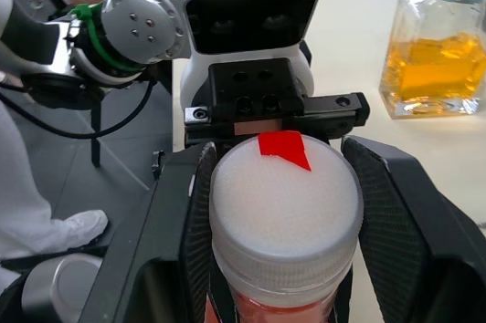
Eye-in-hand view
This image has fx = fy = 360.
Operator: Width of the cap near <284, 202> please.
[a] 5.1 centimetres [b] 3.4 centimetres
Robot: [b]
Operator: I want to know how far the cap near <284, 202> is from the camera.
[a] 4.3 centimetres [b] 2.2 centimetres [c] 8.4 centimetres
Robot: [c]
